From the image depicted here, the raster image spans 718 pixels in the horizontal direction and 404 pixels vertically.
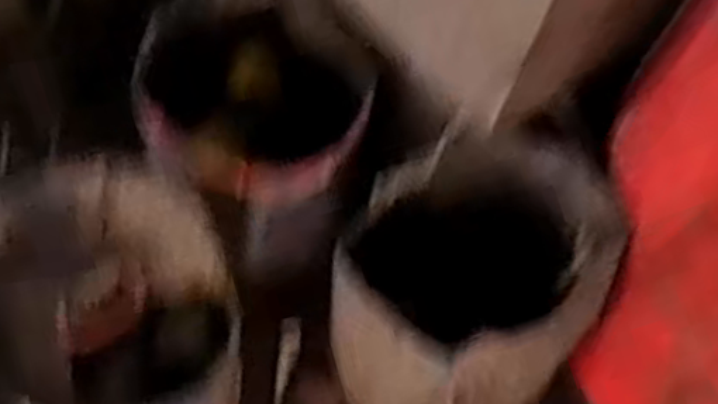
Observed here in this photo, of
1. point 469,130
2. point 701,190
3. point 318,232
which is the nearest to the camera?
point 701,190

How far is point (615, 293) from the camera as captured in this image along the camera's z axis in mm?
1029

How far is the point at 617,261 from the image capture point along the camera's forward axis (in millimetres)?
1008

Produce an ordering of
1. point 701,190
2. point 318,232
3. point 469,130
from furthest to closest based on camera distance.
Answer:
1. point 318,232
2. point 469,130
3. point 701,190

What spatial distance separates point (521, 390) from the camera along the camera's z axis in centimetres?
114.1

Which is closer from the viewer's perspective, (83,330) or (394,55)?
(83,330)

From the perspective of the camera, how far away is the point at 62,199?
917mm

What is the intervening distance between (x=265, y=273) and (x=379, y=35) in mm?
313

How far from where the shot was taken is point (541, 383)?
1140 millimetres

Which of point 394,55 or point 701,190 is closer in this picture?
point 701,190

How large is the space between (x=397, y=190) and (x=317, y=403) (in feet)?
1.186

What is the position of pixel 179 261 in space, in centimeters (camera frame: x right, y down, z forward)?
(-16.9, 5.6, 92.8)

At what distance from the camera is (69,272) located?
2.958 feet

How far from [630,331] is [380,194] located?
12.04 inches

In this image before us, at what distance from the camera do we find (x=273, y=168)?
1.191 m

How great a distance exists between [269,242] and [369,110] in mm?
198

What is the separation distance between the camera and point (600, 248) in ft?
3.320

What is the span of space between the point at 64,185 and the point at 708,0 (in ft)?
1.922

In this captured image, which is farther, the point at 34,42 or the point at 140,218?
the point at 34,42

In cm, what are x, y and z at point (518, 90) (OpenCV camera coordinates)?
(15.0, -10.5, 95.1)

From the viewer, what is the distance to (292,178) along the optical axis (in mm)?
1191

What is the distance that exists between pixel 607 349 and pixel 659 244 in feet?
0.727

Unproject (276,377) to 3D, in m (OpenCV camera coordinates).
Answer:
(-0.101, 0.216, 1.212)
